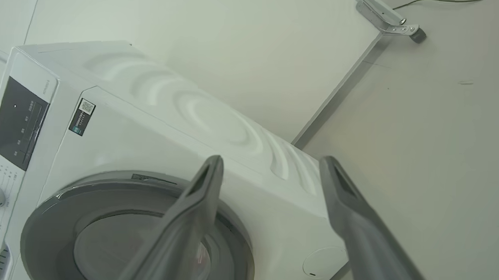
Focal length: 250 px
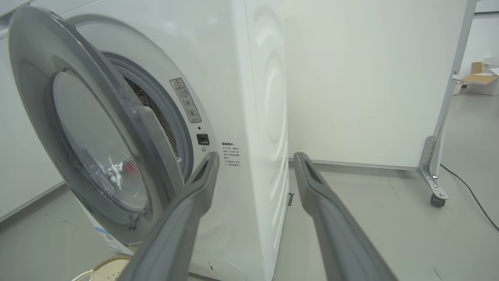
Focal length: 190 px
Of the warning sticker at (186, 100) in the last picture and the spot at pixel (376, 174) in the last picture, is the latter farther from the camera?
Yep.
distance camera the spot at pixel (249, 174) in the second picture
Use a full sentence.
The spot at pixel (249, 174) in the second picture is at a depth of 33 cm.
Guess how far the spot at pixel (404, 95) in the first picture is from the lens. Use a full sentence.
The camera sees the spot at pixel (404, 95) in the first picture at a depth of 76 cm.
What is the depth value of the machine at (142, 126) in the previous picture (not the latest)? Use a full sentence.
The range from the camera to the machine at (142, 126) in the previous picture (not the latest) is 43 cm.
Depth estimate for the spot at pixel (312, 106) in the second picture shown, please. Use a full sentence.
The scene depth at the spot at pixel (312, 106) in the second picture shown is 80 cm.
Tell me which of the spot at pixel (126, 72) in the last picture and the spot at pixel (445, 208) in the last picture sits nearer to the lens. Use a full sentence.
Of the spot at pixel (126, 72) in the last picture and the spot at pixel (445, 208) in the last picture, the camera is closer to the spot at pixel (126, 72) in the last picture.
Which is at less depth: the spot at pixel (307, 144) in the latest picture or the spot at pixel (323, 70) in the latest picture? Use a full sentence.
Of the spot at pixel (323, 70) in the latest picture and the spot at pixel (307, 144) in the latest picture, the one nearer the lens is the spot at pixel (323, 70) in the latest picture.
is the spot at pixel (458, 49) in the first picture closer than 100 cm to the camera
Yep.
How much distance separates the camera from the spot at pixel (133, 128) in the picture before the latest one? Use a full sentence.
From the lens, the spot at pixel (133, 128) in the picture before the latest one is about 43 cm away.
